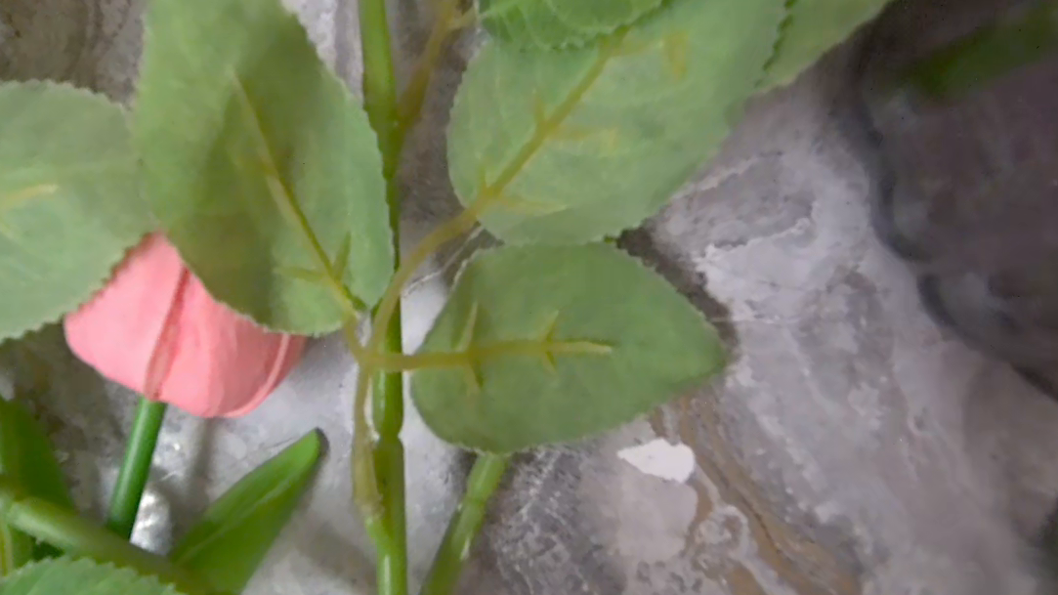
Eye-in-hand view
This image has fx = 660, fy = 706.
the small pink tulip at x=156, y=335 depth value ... 9 centimeters.
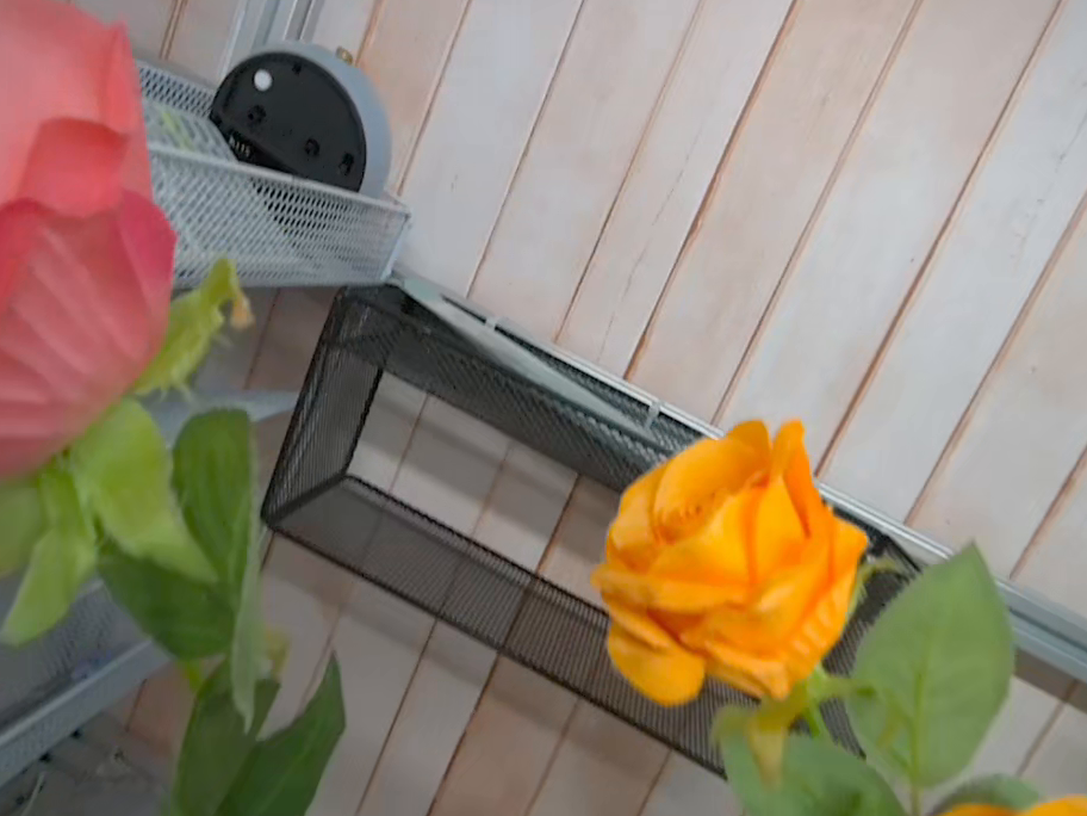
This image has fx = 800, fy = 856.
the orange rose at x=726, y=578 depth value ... 18 centimeters.
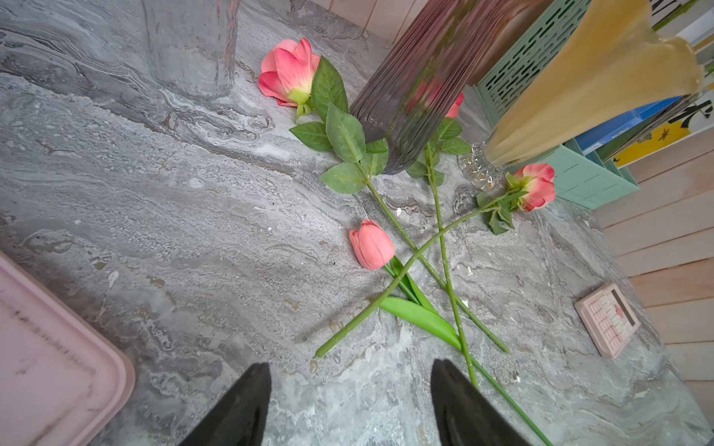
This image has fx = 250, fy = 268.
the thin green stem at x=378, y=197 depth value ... 28 centimeters.
